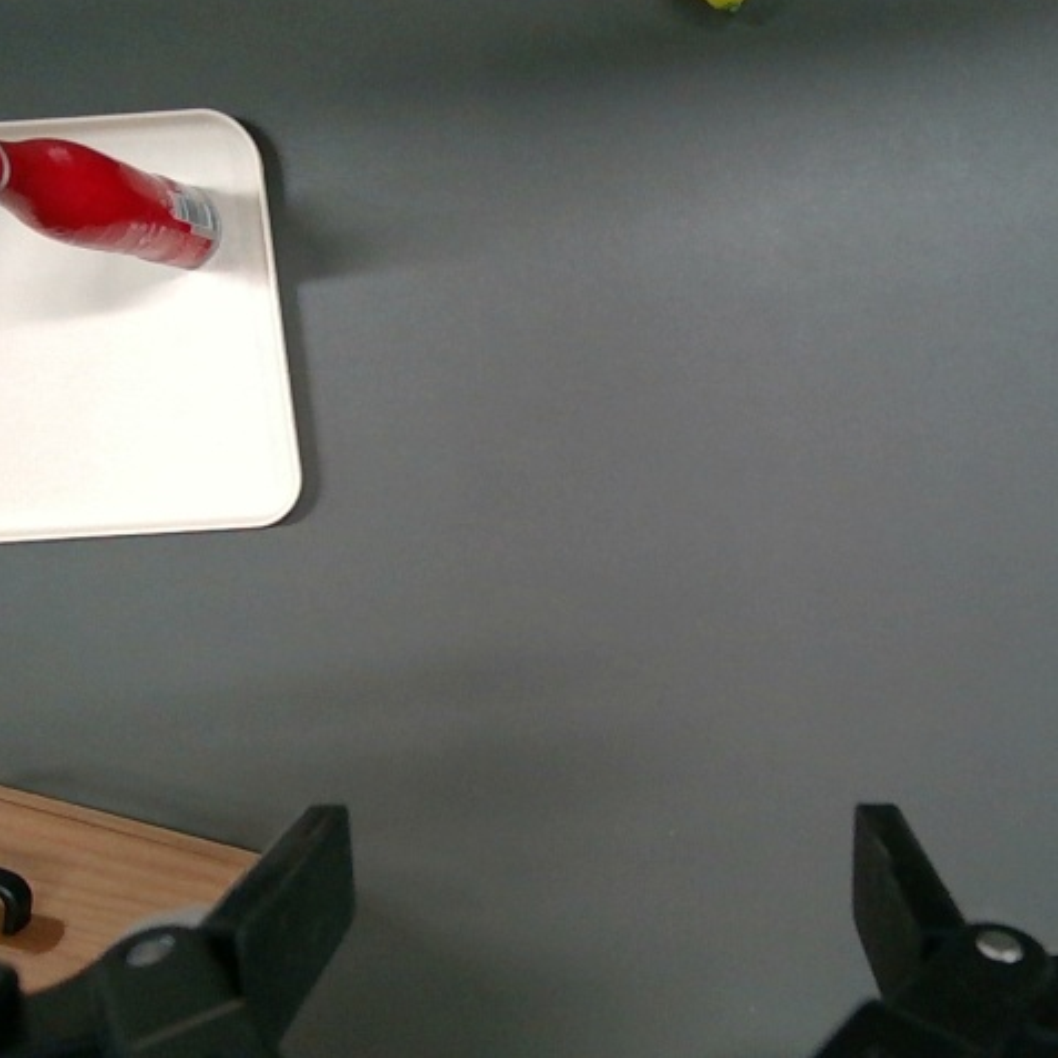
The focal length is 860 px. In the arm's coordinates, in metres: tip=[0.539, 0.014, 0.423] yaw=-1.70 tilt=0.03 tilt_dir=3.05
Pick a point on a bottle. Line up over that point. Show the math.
Bottle: pixel (92, 202)
Where the gripper would land: (634, 506)
Gap right in the image ≈ -0.270 m
Gap up in the image ≈ 0.179 m
Image right, in the arm's axes = (cos(yaw), sin(yaw)) = (cos(-1.70), sin(-1.70)) = (-0.129, -0.992)
Image up, in the arm's axes = (-sin(yaw), cos(yaw)) = (0.992, -0.129)
Move = gap right × image right + gap up × image up = -0.270 × (-0.129, -0.992) + 0.179 × (0.992, -0.129) = (0.212, 0.245) m
New position = tip + move = (0.539, 0.014) + (0.212, 0.245) = (0.751, 0.259) m
Distance to move = √(0.212² + 0.245²) = 0.324 m
Lined up before the move (within 0.02 m)? 0.324 ≥ 0.02, so no
